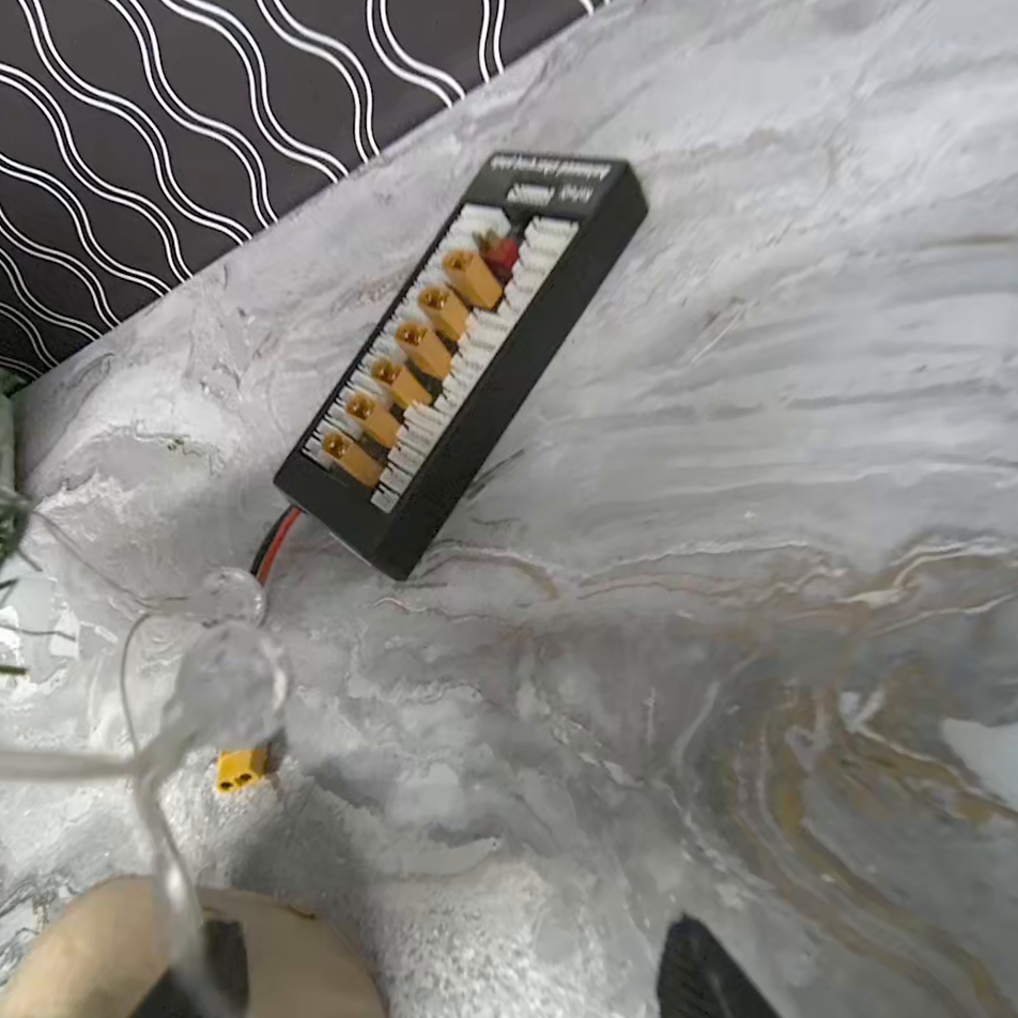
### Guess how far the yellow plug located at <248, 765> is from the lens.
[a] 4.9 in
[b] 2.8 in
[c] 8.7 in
[c]

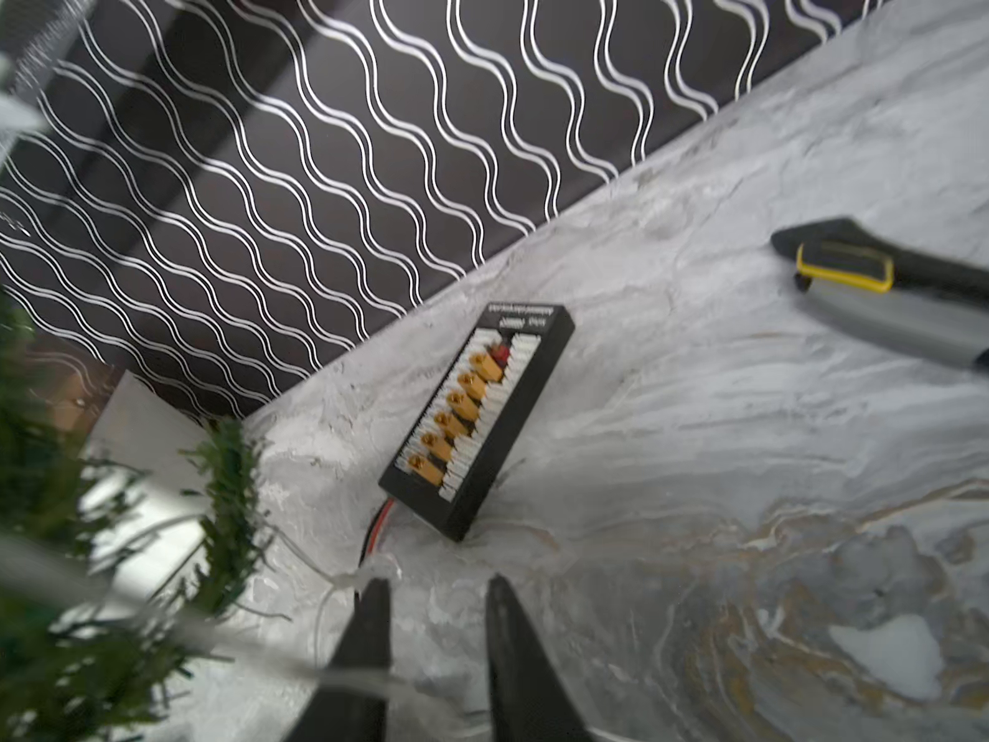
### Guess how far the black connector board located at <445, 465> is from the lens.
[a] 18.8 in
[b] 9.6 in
[b]

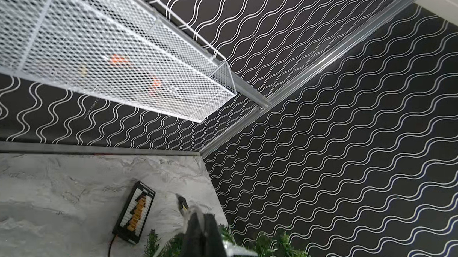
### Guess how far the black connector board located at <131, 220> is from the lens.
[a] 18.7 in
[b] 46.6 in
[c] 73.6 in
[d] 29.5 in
[a]

